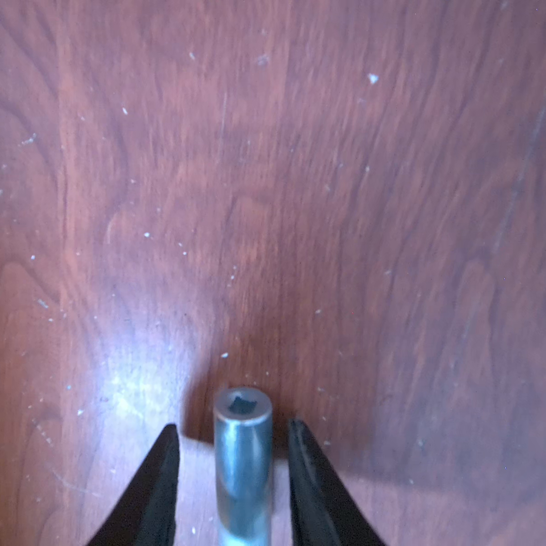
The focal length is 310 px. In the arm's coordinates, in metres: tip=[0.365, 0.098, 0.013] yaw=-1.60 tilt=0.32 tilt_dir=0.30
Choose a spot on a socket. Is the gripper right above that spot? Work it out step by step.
Socket: pixel (244, 453)
Spot straight below the gripper: (242, 444)
Offset right in the picture ≈ 0.001 m
Offset up in the picture ≈ 0.006 m, ignoring height (the point only appears below the landing spot because of the viewpoint)
Picture right, in the arm's axes = (cos(yaw), sin(yaw)) = (cos(-1.60), sin(-1.60)) = (-0.029, -1.000)
Picture up, in the arm's axes = (-sin(yaw), cos(yaw)) = (1.000, -0.029)
Move = offset right · picture right + offset up · picture up = 0.001 · (-0.029, -1.000) + 0.006 · (1.000, -0.029) = (0.006, -0.001) m
New position = tip + move = (0.365, 0.098) + (0.006, -0.001) = (0.371, 0.097) m
Distance to move = √(0.006² + (-0.001)²) = 0.006 m
Lined up (within 0.02 m)? 0.006 < 0.02, so yes
